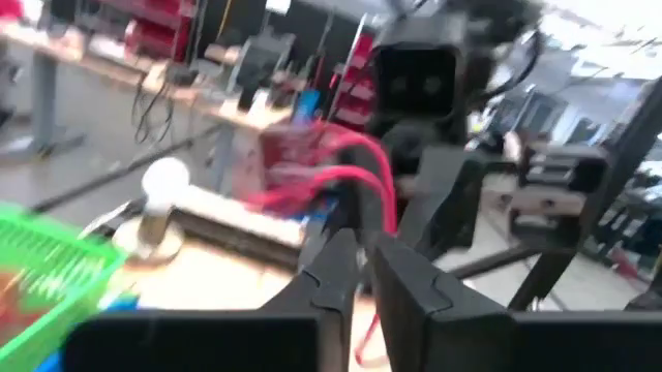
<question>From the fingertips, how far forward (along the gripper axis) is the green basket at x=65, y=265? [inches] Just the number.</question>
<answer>4.4</answer>
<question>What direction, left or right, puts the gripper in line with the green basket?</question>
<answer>left</answer>
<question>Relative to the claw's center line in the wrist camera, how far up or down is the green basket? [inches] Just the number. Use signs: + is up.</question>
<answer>-3.1</answer>
